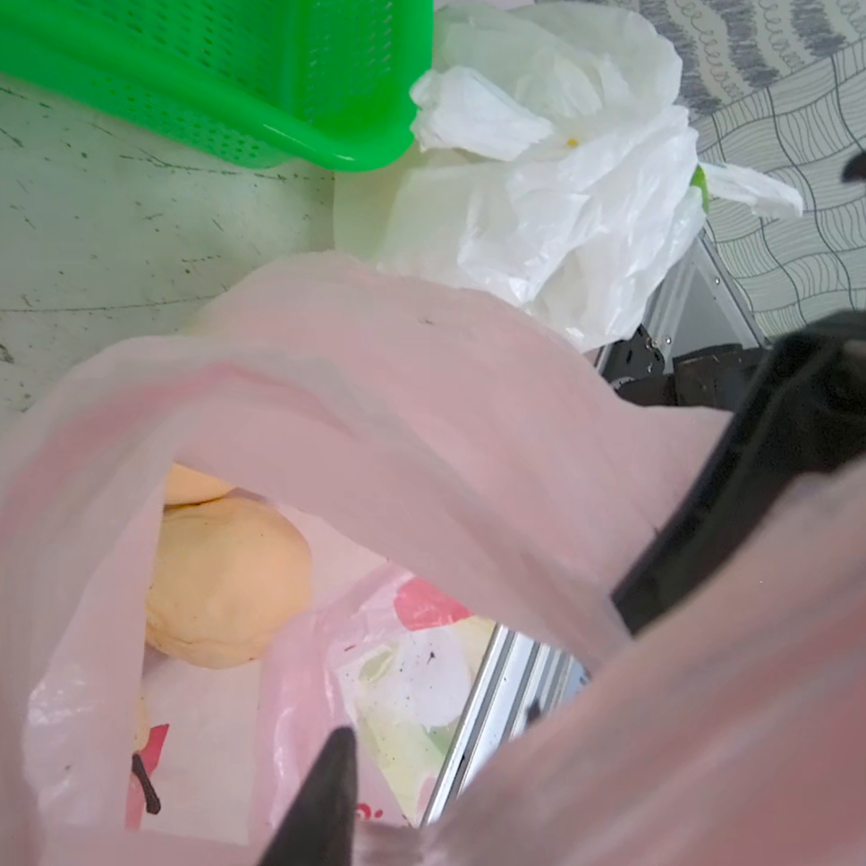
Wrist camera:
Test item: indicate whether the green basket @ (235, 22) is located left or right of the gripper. left
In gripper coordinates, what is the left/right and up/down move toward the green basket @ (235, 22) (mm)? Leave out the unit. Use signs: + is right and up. (-123, 123)
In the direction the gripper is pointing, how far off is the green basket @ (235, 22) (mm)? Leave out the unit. 350
